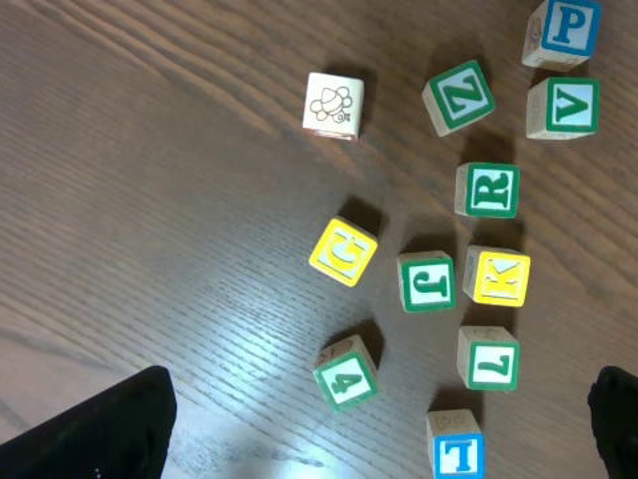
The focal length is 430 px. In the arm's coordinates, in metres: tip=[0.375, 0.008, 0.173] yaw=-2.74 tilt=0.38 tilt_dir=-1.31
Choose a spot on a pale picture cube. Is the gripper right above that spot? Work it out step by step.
Pale picture cube: pixel (332, 92)
Going straight down, the gripper lands at: (362, 277)
Offset right in the image ≈ -0.016 m
Offset up in the image ≈ 0.102 m
Image right, in the arm's axes = (cos(yaw), sin(yaw)) = (cos(-2.74), sin(-2.74)) = (-0.920, -0.391)
Image up, in the arm's axes = (-sin(yaw), cos(yaw)) = (0.391, -0.920)
Move = offset right · image right + offset up · image up = -0.016 · (-0.920, -0.391) + 0.102 · (0.391, -0.920) = (0.055, -0.088) m
New position = tip + move = (0.375, 0.008) + (0.055, -0.088) = (0.430, -0.080) m
Distance to move = √(0.055² + (-0.088)²) = 0.104 m
Lined up (within 0.02 m)? 0.104 ≥ 0.02, so no
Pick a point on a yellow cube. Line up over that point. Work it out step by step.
Yellow cube: pixel (344, 250)
Going straight down, the gripper lands at: (362, 277)
Offset right in the image ≈ -0.010 m
Offset up in the image ≈ 0.016 m
Image right, in the arm's axes = (cos(yaw), sin(yaw)) = (cos(-2.74), sin(-2.74)) = (-0.920, -0.391)
Image up, in the arm's axes = (-sin(yaw), cos(yaw)) = (0.391, -0.920)
Move = offset right · image right + offset up · image up = -0.010 · (-0.920, -0.391) + 0.016 · (0.391, -0.920) = (0.015, -0.011) m
New position = tip + move = (0.375, 0.008) + (0.015, -0.011) = (0.390, -0.003) m
Distance to move = √(0.015² + (-0.011)²) = 0.019 m
Lined up before the move (within 0.02 m)? 0.019 < 0.02, so yes
